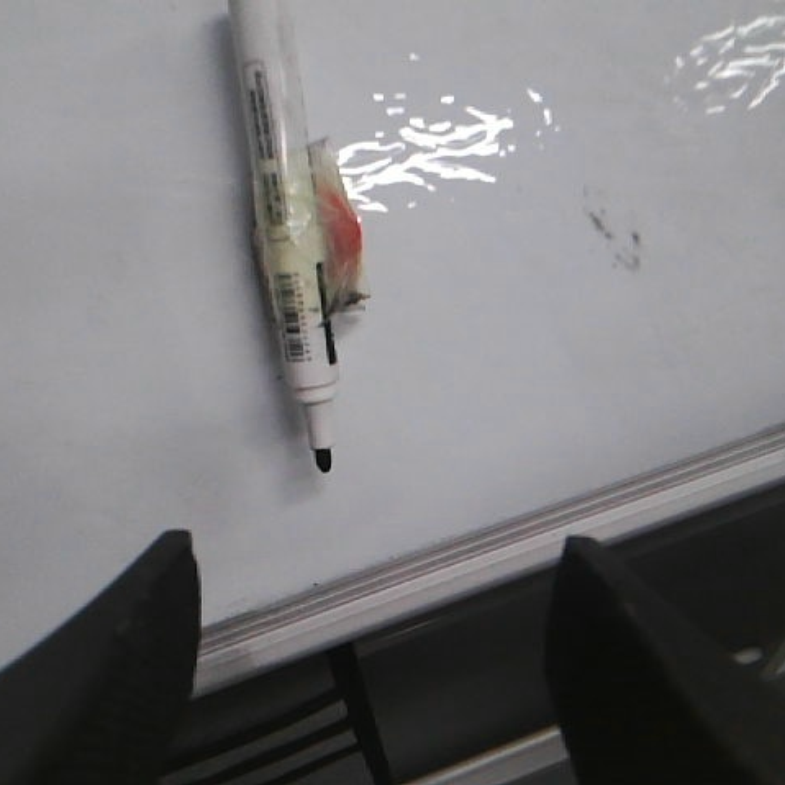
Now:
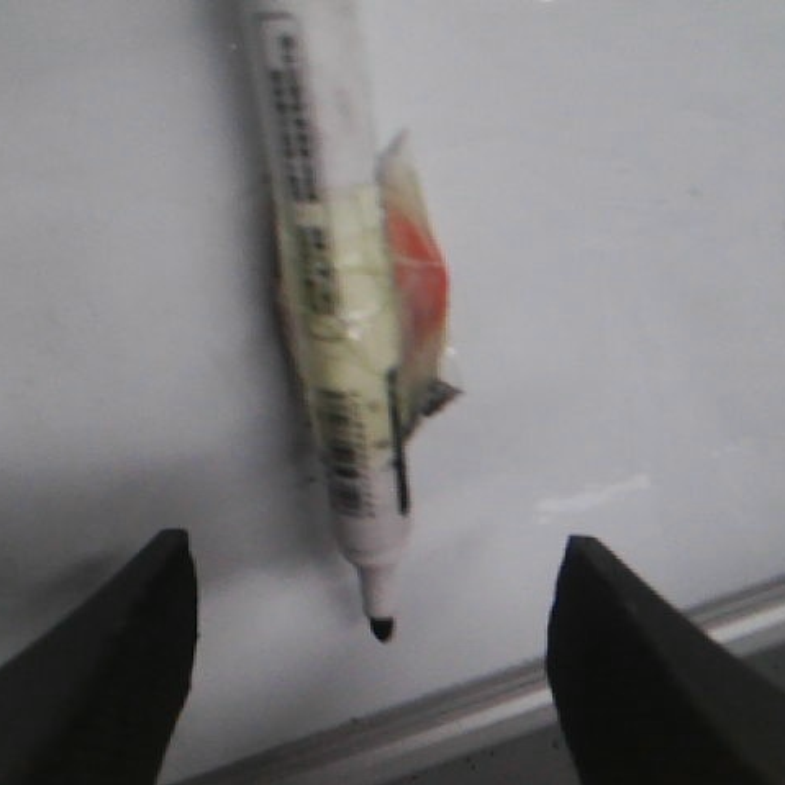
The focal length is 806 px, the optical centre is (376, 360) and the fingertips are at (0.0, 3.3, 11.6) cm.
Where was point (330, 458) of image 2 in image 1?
[283, 323]
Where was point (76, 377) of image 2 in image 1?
[131, 297]
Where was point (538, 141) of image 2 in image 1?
[412, 153]
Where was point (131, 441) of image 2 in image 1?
[164, 343]
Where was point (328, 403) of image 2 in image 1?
[281, 283]
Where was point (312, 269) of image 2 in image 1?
[270, 198]
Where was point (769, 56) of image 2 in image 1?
[555, 105]
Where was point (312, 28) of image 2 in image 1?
[271, 67]
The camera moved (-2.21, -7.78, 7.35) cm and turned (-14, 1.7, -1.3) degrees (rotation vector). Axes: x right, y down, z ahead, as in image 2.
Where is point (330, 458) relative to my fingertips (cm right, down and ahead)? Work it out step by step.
Same point in image 1: (283, 323)
Lens distortion: small
Without the rotation = (283, 323) rotated by (14, -1.7, 1.3) degrees = (257, 116)
Shift in y = 116 - 458 = -342 px
Pixels from centre = 116 - 360 = -244 px
Depth = (focal length * move down - pixels from centre * move ahead) / shift = (806 * (-7.78) - (-244) * 7.35) / (-342) = (-6270.68 - (-1793.4)) / (-342) = -4477.28 / (-342) = 13.1 cm
Right of the camera = (x - centre x) * depth / focal length = (330 - 376) * 13.1 / 806 = -0.7 cm
Down from the camera = (y - centre y) * depth / focal length = (458 - 360) * 13.1 / 806 = 1.6 cm
From the fingertips = (right, down, depth) - fingertips = (-0.7, 1.6, 13.1) - (0.0, 3.3, 11.6) = (-0.7, -1.7, 1.5) cm
Would the fingertips close on that exact spot? no
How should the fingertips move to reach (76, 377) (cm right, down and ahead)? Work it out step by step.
Same point in image 1: (131, 297)
Lens distortion: small
Without the rotation = (131, 297) rotated by (14, -1.7, 1.3) degrees = (95, 83)
Shift in y = 83 - 377 = -294 px
Pixels from centre = 83 - 360 = -277 px
Depth = (focal length * move down - pixels from centre * move ahead) / shift = (806 * (-7.78) - (-277) * 7.35) / (-294) = (-6270.68 - (-2035.95)) / (-294) = -4234.73 / (-294) = 14.4 cm
Right of the camera = (x - centre x) * depth / focal length = (76 - 376) * 14.4 / 806 = -5.4 cm
Down from the camera = (y - centre y) * depth / focal length = (377 - 360) * 14.4 / 806 = 0.3 cm
From the fingertips = (right, down, depth) - fingertips = (-5.4, 0.3, 14.4) - (0.0, 3.3, 11.6) = (-5.4, -3.0, 2.8) cm
Would the fingertips close on that exact spot? no
